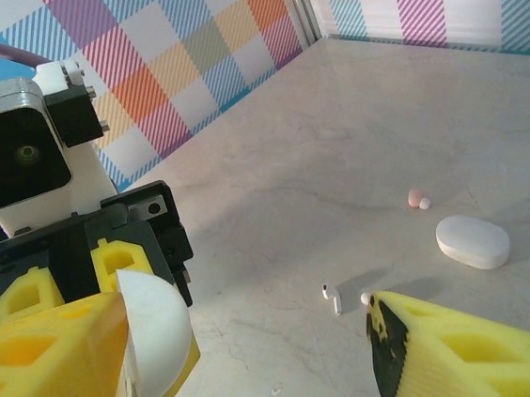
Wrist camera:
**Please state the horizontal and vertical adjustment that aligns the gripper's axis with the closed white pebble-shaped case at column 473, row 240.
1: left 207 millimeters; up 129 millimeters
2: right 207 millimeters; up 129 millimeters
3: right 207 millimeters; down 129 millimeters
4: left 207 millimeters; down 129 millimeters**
3: right 207 millimeters; down 129 millimeters

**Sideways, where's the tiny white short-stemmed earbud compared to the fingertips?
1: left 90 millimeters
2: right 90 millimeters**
2: right 90 millimeters

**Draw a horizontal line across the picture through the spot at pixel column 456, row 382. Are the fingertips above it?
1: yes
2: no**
1: yes

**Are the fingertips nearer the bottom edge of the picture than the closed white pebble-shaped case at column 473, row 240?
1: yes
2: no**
1: yes

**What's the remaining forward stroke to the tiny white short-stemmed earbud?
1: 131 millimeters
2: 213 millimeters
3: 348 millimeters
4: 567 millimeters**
2: 213 millimeters

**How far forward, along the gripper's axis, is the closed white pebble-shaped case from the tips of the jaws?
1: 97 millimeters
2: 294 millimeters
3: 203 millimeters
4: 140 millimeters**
3: 203 millimeters

